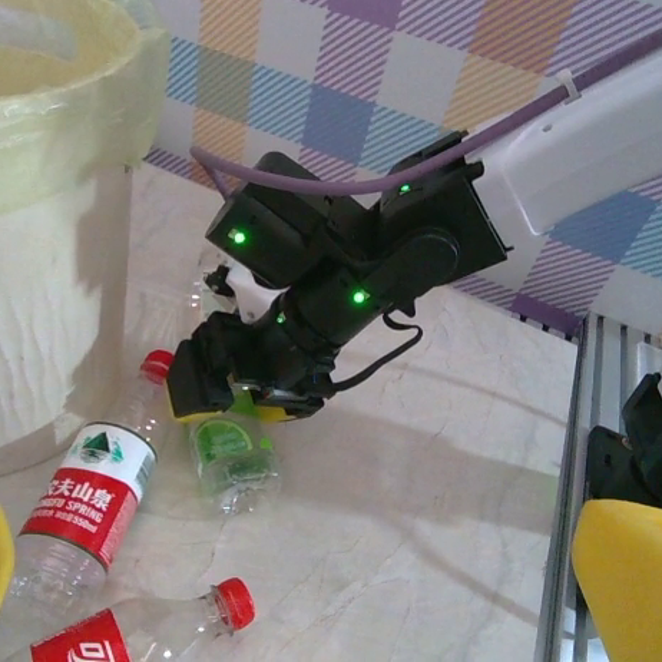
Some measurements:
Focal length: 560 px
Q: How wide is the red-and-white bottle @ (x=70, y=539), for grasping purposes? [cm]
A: about 6 cm
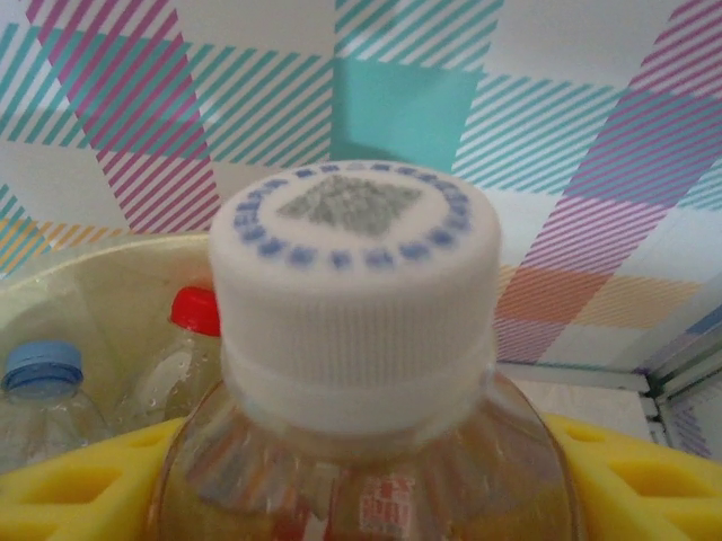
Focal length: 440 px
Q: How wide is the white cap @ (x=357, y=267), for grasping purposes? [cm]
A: about 4 cm
